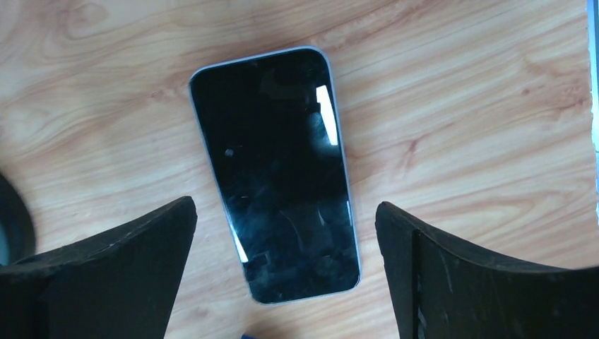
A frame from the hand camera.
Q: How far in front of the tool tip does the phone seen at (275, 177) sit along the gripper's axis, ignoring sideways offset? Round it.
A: 2 centimeters
